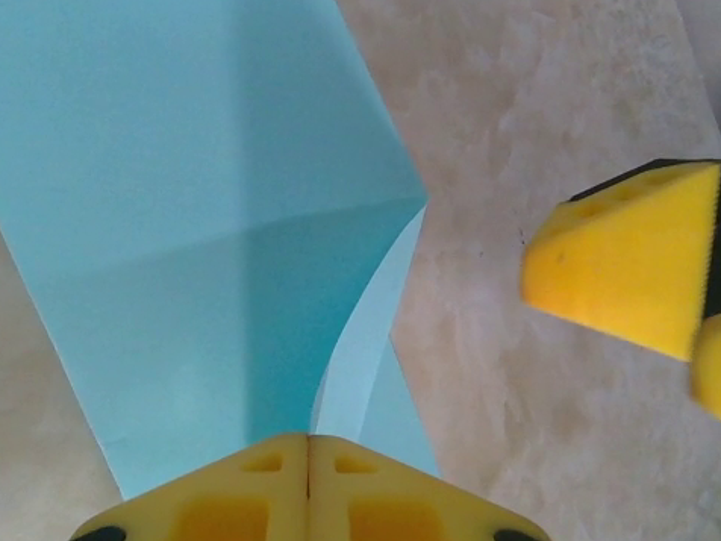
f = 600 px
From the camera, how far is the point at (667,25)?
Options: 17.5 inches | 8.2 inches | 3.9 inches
17.5 inches
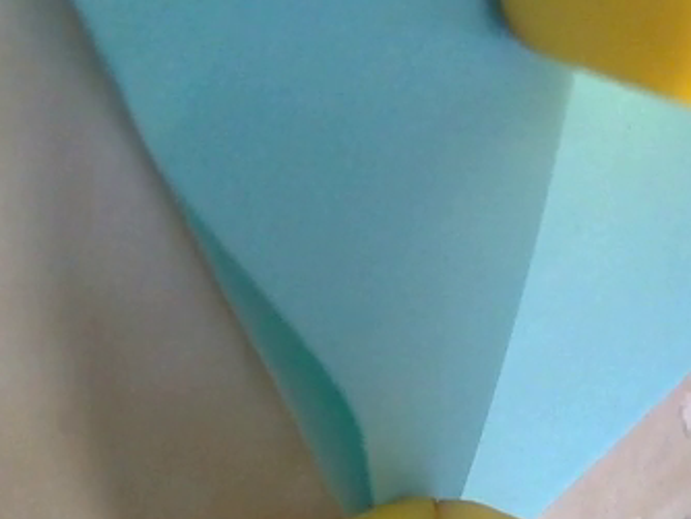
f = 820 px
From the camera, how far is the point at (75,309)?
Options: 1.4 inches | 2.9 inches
2.9 inches
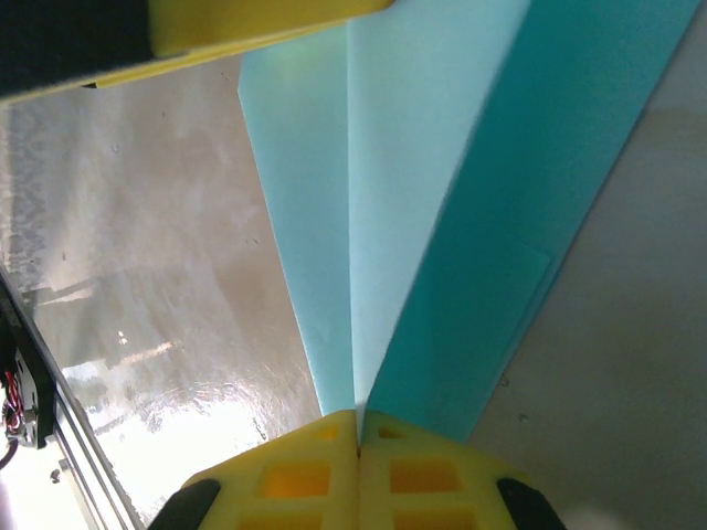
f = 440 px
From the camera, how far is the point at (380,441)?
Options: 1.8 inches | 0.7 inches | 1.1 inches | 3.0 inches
3.0 inches
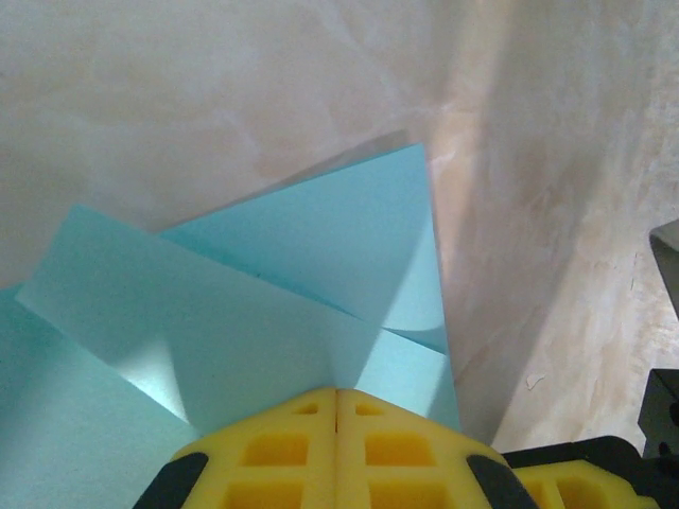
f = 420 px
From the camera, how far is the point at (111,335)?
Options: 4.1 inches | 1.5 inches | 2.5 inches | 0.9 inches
2.5 inches
